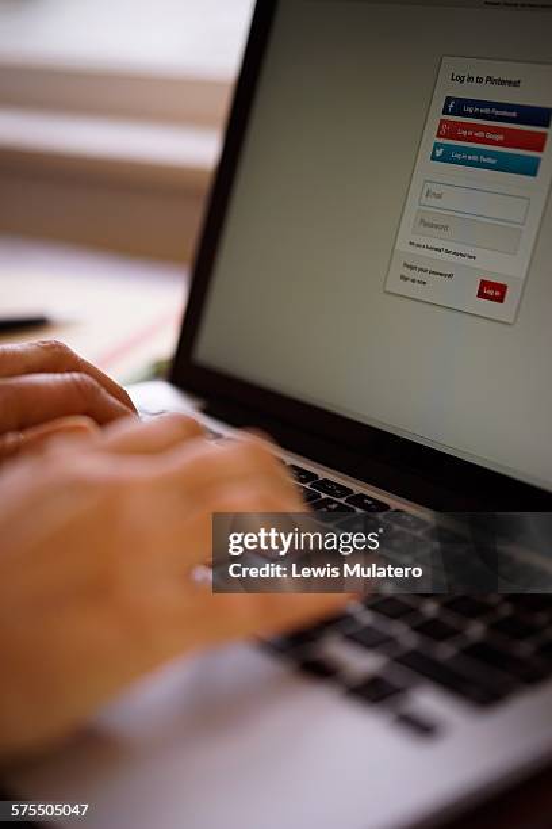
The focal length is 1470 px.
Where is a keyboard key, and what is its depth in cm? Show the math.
Pixel: (451, 677)
Endpoints: (401, 654), (498, 699)
Size in the image = sqrt((498 - 401)^2 + (699 - 654)^2) = 107 px
Actual size ≈ 3.5 cm
Depth = focal length * actual size / size in the image = 1470 * 3.5 / 107 = 48.1 cm
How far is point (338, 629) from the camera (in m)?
0.504
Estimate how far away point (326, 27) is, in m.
0.712
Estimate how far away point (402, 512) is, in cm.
61.7
